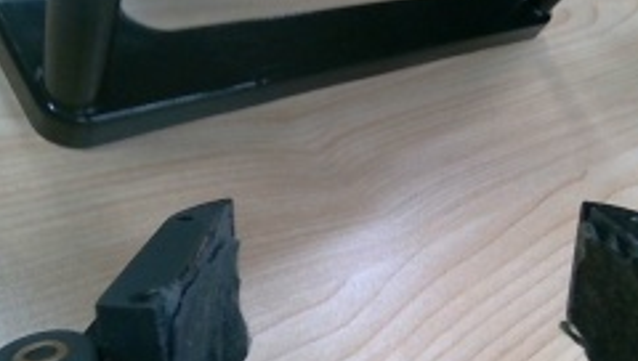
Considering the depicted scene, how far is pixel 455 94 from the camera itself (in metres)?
0.27

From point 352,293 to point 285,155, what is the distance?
2.14 inches

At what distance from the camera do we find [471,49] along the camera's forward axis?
0.28 metres

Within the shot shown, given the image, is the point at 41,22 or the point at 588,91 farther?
the point at 588,91

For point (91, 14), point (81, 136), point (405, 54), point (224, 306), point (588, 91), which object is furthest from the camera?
point (588, 91)

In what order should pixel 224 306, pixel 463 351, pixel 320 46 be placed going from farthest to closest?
pixel 320 46
pixel 463 351
pixel 224 306

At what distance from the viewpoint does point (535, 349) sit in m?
0.21

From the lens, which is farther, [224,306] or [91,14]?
[91,14]

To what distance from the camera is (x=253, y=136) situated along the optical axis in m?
0.21

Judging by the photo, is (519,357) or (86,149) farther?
(519,357)

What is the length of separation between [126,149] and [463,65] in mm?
168

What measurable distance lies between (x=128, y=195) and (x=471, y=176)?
0.453 ft

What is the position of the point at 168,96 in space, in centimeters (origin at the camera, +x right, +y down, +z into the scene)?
(-4.7, -2.6, 18.8)

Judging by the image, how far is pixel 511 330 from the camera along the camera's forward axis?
0.21 m

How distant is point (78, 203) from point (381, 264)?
9.8 cm

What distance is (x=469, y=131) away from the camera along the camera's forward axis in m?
0.26

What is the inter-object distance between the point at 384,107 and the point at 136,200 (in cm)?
11.1

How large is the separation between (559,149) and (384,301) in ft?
0.46

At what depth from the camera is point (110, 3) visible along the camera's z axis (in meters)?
0.14

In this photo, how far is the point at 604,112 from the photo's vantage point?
315mm

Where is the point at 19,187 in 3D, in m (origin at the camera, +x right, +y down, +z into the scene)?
(-0.082, 0.002, 0.163)

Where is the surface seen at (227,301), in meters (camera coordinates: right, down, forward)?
(-0.015, 0.020, 0.094)

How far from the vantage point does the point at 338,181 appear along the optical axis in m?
0.21
